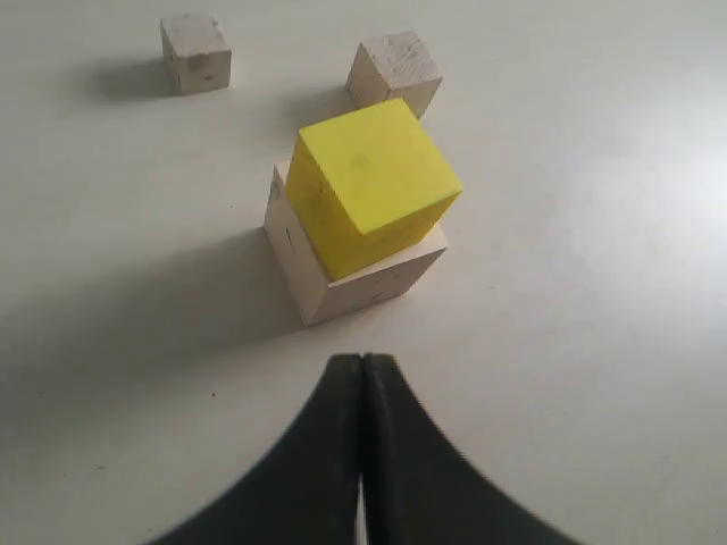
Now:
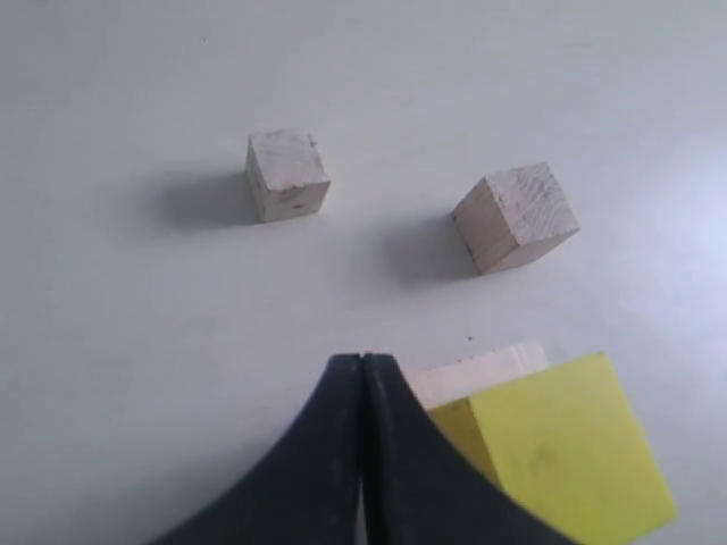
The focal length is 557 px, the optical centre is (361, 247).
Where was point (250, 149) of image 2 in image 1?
[162, 29]
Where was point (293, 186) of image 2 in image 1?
[199, 54]
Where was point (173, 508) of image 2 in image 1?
[120, 299]
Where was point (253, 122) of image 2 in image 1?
[169, 19]
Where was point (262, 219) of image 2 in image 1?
[180, 92]
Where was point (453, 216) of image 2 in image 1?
[347, 88]
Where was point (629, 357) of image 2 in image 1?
[500, 188]
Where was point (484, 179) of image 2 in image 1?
[361, 44]
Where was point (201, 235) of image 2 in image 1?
[129, 106]
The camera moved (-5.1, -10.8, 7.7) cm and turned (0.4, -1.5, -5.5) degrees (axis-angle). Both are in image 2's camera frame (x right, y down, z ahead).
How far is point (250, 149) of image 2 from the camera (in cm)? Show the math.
In image 1: (162, 29)
Lens distortion: small
Without the rotation = (162, 29) rotated by (-0.4, 1.5, 5.5) degrees = (200, 18)
Parallax in y = 18 - 149 = -131 px
Pixels from centre = 18 - 247 = -229 px
Depth = (focal length * move down - pixels from centre * move ahead) / parallax = (557 * (-10.8) - (-229) * 7.7) / (-131) = (-6015.6 - (-1763.3)) / (-131) = -4252.3 / (-131) = 32.5 cm
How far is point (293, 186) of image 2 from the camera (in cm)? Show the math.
In image 1: (199, 54)
Lens distortion: small
Without the rotation = (199, 54) rotated by (-0.4, 1.5, 5.5) degrees = (234, 46)
Parallax in y = 46 - 186 = -140 px
Pixels from centre = 46 - 247 = -201 px
Depth = (focal length * move down - pixels from centre * move ahead) / parallax = (557 * (-10.8) - (-201) * 7.7) / (-140) = (-6015.6 - (-1547.7)) / (-140) = -4467.9 / (-140) = 31.9 cm
